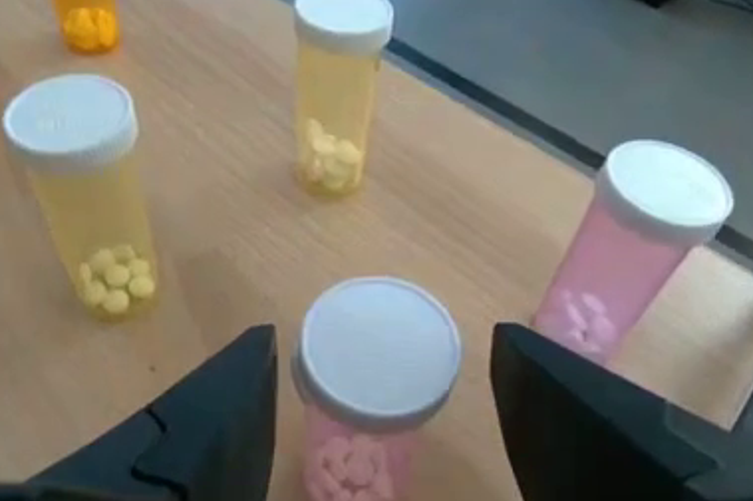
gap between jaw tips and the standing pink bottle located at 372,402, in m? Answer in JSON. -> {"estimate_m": 0.014}
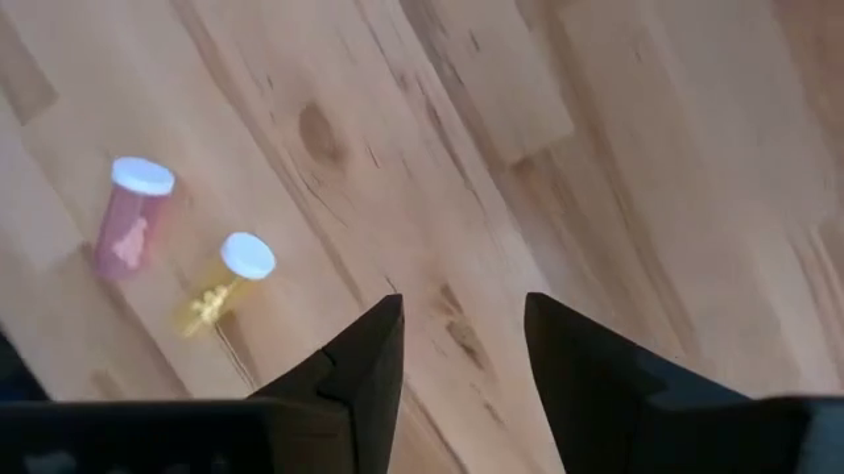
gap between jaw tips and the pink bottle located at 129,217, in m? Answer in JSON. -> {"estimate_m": 0.212}
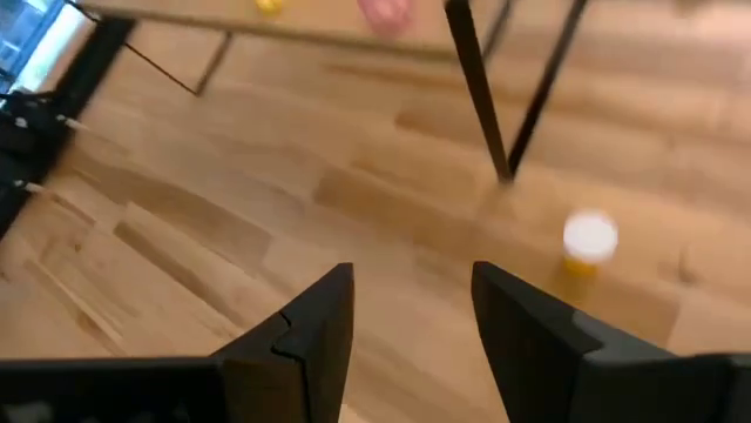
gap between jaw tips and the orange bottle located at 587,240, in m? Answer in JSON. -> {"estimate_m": 0.136}
